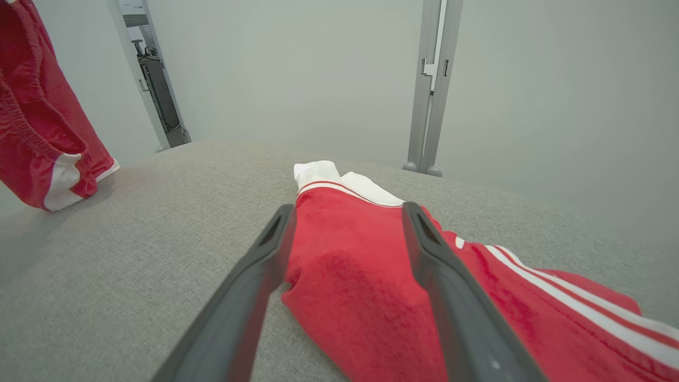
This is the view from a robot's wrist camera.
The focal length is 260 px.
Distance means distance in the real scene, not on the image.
distance between pixel [322, 312] and pixel [398, 269]: 5 cm.
farthest of pixel [398, 269] and pixel [488, 207]: Pixel [488, 207].
Euclidean pixel [421, 52]–pixel [53, 278]: 71 cm.
pixel [421, 52] distance from lens: 60 cm.
measured distance pixel [425, 40] to pixel [251, 203]: 53 cm.
